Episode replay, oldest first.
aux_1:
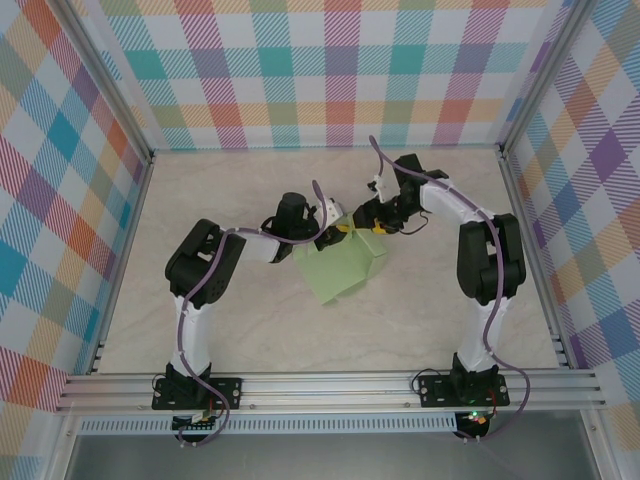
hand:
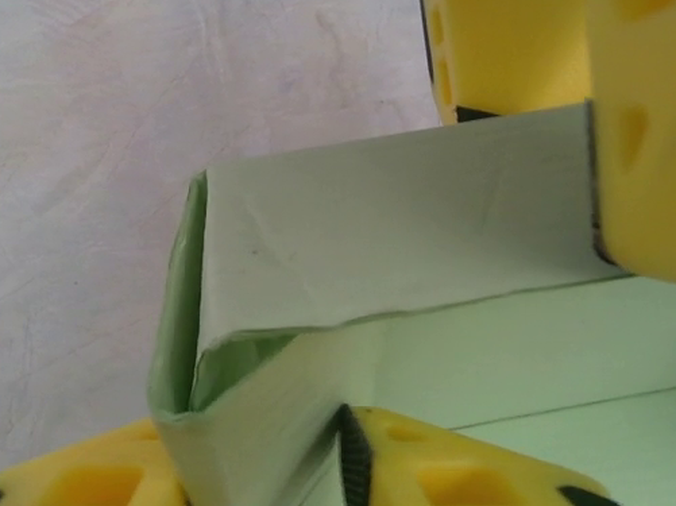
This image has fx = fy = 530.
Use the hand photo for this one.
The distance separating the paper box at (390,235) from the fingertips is 4.3 centimeters.
